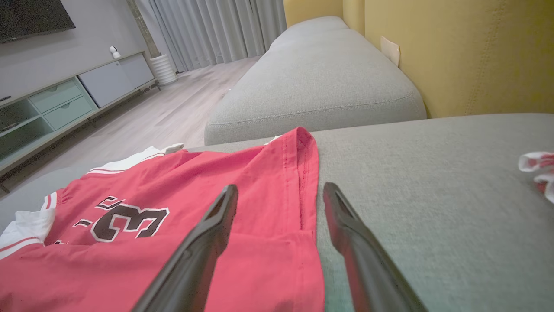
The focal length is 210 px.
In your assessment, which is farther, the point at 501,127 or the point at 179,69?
the point at 179,69

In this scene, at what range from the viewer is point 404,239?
0.502ft

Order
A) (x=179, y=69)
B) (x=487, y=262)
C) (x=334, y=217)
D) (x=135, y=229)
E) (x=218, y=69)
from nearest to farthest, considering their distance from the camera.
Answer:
1. (x=334, y=217)
2. (x=487, y=262)
3. (x=135, y=229)
4. (x=218, y=69)
5. (x=179, y=69)

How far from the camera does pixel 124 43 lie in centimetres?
270.0

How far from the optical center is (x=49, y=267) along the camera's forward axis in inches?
7.02

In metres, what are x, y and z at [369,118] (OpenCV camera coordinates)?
(0.200, -0.118, 0.460)

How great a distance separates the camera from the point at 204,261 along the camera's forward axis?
0.069 m

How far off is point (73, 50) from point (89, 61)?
175mm

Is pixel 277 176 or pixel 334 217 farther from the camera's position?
pixel 277 176

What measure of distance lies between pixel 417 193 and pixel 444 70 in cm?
37.6

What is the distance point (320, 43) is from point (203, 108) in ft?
3.911

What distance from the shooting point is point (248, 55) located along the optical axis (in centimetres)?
343.2

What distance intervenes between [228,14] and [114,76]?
190.5 cm

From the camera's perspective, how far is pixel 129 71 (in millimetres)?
2352

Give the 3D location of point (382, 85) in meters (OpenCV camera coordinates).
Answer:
(0.238, -0.198, 0.477)

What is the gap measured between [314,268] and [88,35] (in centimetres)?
335.6

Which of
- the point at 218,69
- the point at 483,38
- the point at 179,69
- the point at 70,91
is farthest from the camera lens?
the point at 179,69

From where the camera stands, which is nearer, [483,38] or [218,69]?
[483,38]

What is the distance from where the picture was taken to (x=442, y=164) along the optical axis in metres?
0.207

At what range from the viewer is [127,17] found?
108.35 inches

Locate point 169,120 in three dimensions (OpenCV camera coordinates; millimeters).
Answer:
(-894, -437, 1751)

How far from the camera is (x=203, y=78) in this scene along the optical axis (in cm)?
281.9

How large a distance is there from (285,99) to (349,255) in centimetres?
49.2
